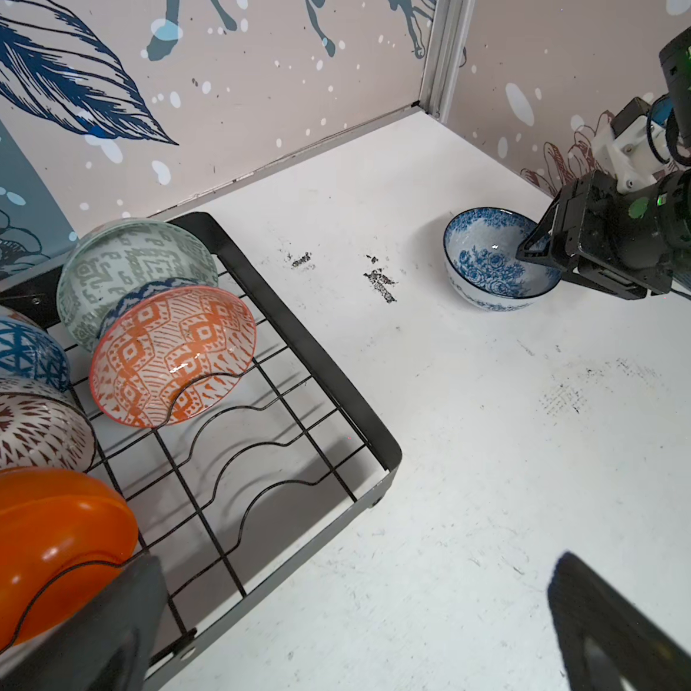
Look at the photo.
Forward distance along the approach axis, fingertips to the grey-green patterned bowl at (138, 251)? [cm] 28.0
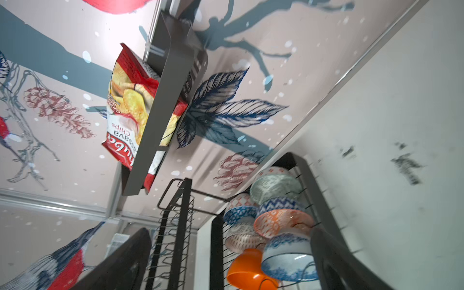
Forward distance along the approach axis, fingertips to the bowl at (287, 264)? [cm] 12.2
